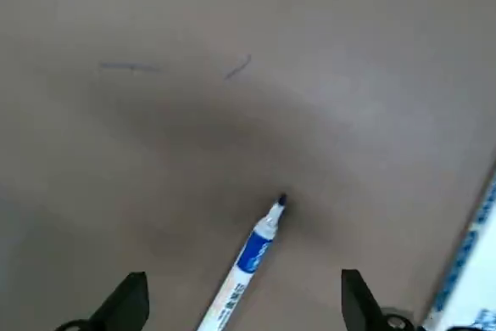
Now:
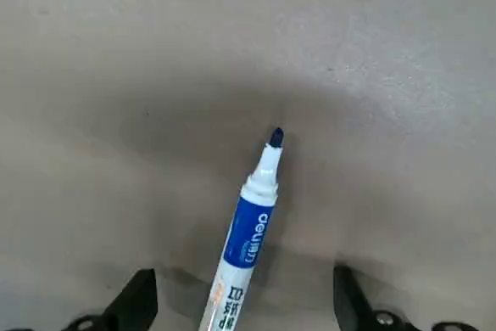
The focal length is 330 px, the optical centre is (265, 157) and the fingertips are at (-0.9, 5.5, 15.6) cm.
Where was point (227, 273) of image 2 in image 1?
[236, 274]
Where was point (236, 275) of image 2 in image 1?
[241, 276]
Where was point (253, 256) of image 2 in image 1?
[255, 267]
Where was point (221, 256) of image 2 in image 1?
[234, 264]
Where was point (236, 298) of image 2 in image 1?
[239, 290]
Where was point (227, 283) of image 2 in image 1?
[235, 280]
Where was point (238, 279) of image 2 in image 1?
[243, 279]
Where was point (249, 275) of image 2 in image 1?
[250, 277]
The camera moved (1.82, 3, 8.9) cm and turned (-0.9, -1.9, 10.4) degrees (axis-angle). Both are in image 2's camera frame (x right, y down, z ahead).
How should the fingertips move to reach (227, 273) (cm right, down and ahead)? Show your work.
In image 1: (236, 274)
Lens distortion: small
Without the rotation = (236, 274) rotated by (0.9, 1.9, -10.4) degrees = (268, 270)
Disparity in x = 268 − 227 = 41 px
Pixels from centre = 268 − 265 = 3 px
Depth = (focal length × move right − pixels from centre × move ahead) / disparity = (330 × 1.82 − 3 × 8.9) / 41 = (600.6 − 26.7) / 41 = 573.9 / 41 = 14.0 cm
Right of the camera = (x − centre x) × depth / focal length = (227 − 265) × 14.0 / 330 = -1.6 cm
Down from the camera = (y − centre y) × depth / focal length = (273 − 157) × 14.0 / 330 = 4.9 cm
From the fingertips = (right, down, depth) − fingertips = (-1.6, 4.9, 14.0) − (-0.9, 5.5, 15.6) = (-0.7, -0.6, -1.6) cm
If I closed now, would that point be between the fingertips? yes
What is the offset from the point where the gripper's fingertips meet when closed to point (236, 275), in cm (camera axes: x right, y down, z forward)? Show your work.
In image 1: (241, 276)
Lens distortion: small
Without the rotation = (241, 276) rotated by (0.9, 1.9, -10.4) degrees = (273, 271)
Disparity in x = 273 − 236 = 37 px
Pixels from centre = 273 − 265 = 8 px
Depth = (focal length × move right − pixels from centre × move ahead) / disparity = (330 × 1.82 − 8 × 8.9) / 37 = (600.6 − 71.2) / 37 = 529.4 / 37 = 14.3 cm
Right of the camera = (x − centre x) × depth / focal length = (236 − 265) × 14.3 / 330 = -1.3 cm
Down from the camera = (y − centre y) × depth / focal length = (275 − 157) × 14.3 / 330 = 5.1 cm
From the fingertips = (right, down, depth) − fingertips = (-1.3, 5.1, 14.3) − (-0.9, 5.5, 15.6) = (-0.4, -0.4, -1.3) cm
If I closed now, would that point be between the fingertips? yes
